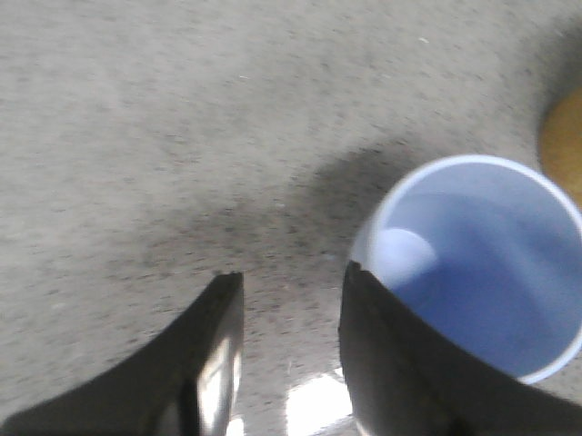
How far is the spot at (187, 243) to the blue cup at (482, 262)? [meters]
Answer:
0.153
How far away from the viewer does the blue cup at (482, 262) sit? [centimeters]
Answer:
21.2
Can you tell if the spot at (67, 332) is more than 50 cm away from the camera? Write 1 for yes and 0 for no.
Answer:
0
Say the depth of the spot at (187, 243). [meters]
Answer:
0.250
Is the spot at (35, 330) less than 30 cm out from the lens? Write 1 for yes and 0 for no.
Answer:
1
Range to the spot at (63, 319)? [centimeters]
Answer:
23.9
